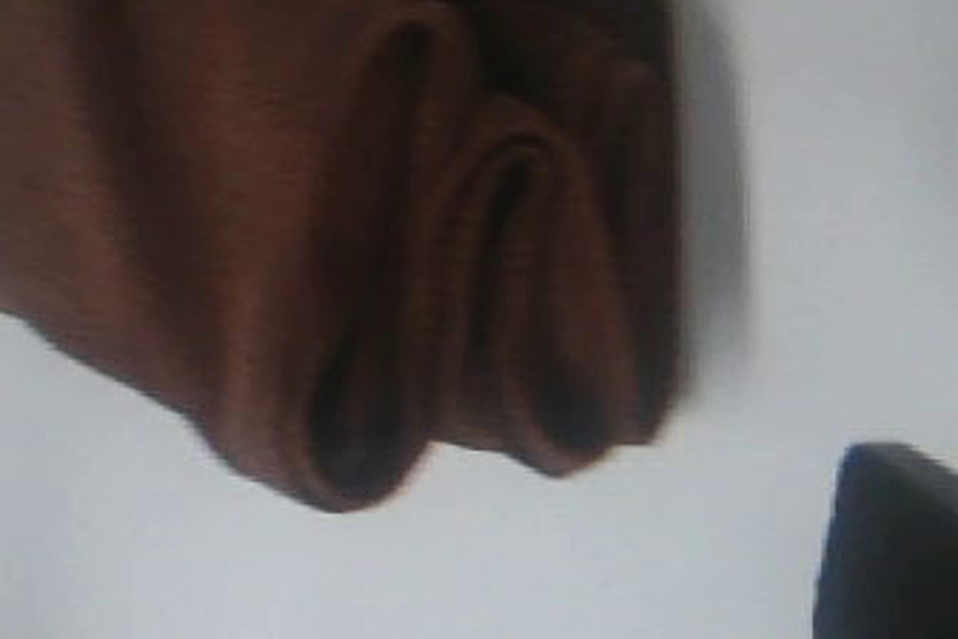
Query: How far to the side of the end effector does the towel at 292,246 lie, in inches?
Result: left 0.1 in
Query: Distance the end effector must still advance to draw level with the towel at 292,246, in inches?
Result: 4.9 in
